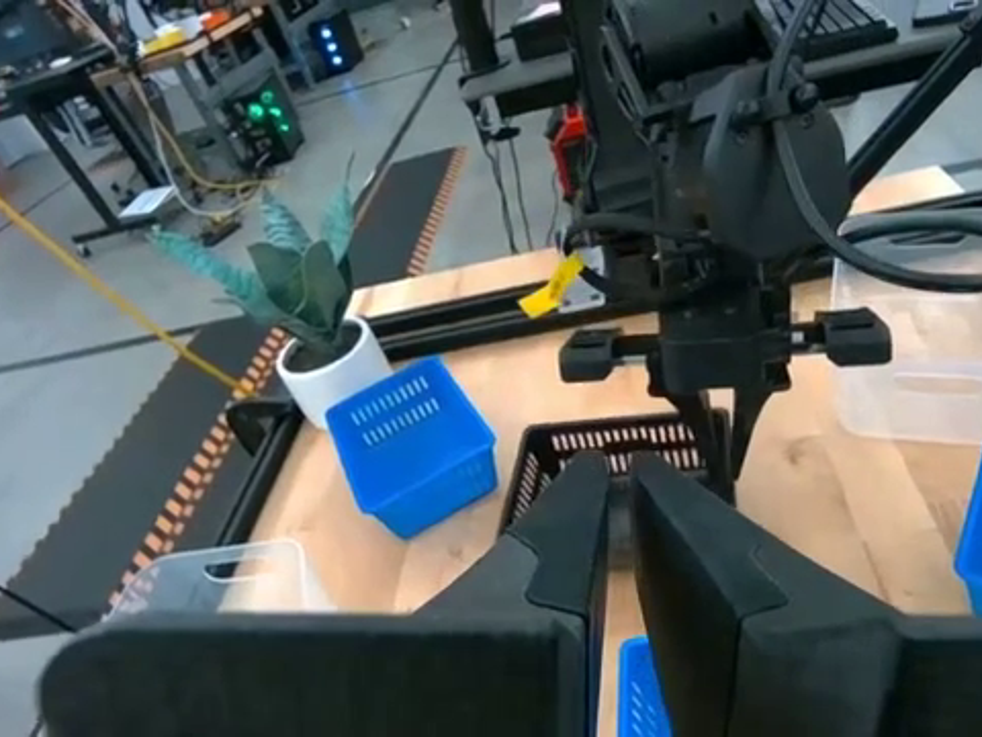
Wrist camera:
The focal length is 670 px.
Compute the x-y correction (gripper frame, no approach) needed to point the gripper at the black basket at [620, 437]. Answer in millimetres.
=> 37 millimetres right / 159 millimetres down
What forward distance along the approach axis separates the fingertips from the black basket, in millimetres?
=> 359 millimetres
